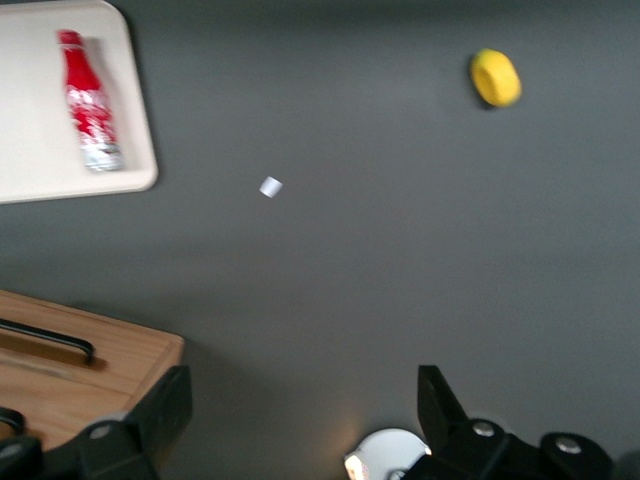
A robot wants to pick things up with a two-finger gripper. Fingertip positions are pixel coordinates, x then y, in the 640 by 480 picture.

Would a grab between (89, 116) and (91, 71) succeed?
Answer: No

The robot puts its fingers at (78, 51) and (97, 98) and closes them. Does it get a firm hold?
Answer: No

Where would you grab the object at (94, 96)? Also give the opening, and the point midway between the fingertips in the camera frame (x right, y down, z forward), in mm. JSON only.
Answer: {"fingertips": [[56, 59], [112, 74]], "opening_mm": 78, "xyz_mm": [-348, -252, 554]}

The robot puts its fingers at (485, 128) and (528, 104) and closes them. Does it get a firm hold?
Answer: No

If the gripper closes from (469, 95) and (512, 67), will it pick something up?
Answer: Yes

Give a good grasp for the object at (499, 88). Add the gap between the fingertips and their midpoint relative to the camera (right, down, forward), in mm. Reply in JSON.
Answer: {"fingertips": [[465, 94], [516, 65]], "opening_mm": 86, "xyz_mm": [254, -246, 586]}

